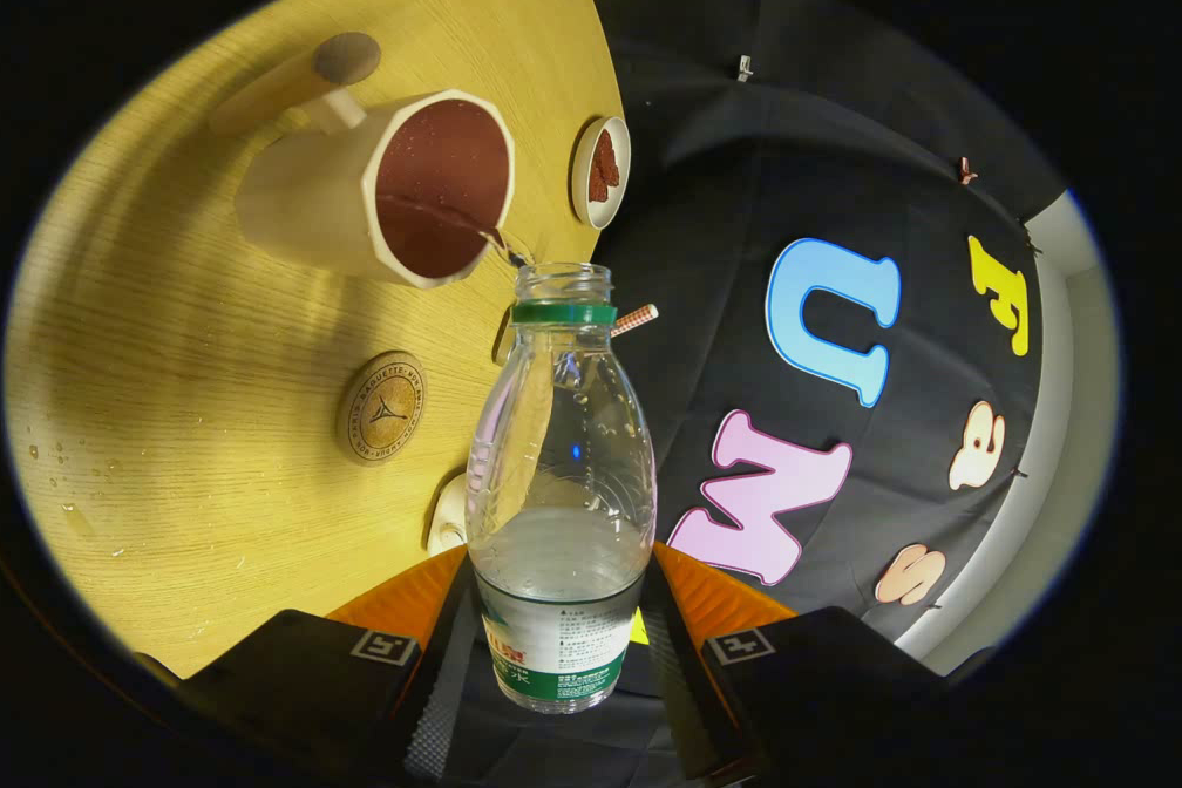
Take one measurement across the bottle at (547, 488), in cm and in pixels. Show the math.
True size ≈ 5.6 cm
Edge pixels: (468, 488), (656, 488)
Size in pixels = 656 − 468 = 188 px
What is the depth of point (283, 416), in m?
0.174
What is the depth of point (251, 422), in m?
0.153
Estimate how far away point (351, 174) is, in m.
0.076
